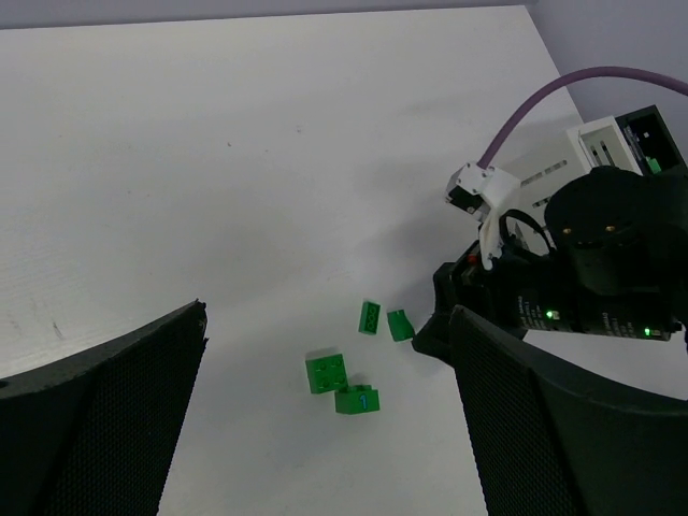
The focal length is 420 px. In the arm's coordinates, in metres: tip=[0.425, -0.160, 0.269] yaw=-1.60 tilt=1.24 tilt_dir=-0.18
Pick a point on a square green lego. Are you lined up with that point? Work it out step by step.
Square green lego: pixel (326, 371)
Where the gripper would land, going straight down: (218, 364)
Error right in the picture: about 0.095 m
Error up in the picture: about -0.002 m
Picture right, in the arm's axes = (cos(yaw), sin(yaw)) = (cos(-1.60), sin(-1.60)) = (-0.029, -1.000)
Picture up, in the arm's axes = (-sin(yaw), cos(yaw)) = (1.000, -0.029)
Move = error right * picture right + error up * picture up = 0.095 * (-0.029, -1.000) + (-0.002) * (1.000, -0.029) = (-0.005, -0.095) m
Goal = tip + move = (0.425, -0.160) + (-0.005, -0.095) = (0.420, -0.255) m
Distance to move = sqrt((-0.005)^2 + (-0.095)^2) = 0.095 m
Lined up (within 0.02 m)? 0.095 >= 0.02, so no
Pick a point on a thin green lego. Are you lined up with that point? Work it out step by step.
Thin green lego: pixel (371, 309)
Where the gripper would land, going straight down: (218, 364)
Error right in the picture: about 0.146 m
Error up in the picture: about 0.063 m
Picture right, in the arm's axes = (cos(yaw), sin(yaw)) = (cos(-1.60), sin(-1.60)) = (-0.029, -1.000)
Picture up, in the arm's axes = (-sin(yaw), cos(yaw)) = (1.000, -0.029)
Move = error right * picture right + error up * picture up = 0.146 * (-0.029, -1.000) + 0.063 * (1.000, -0.029) = (0.059, -0.148) m
Goal = tip + move = (0.425, -0.160) + (0.059, -0.148) = (0.484, -0.308) m
Distance to move = sqrt(0.059^2 + (-0.148)^2) = 0.159 m
Lined up (within 0.02 m)? 0.159 >= 0.02, so no
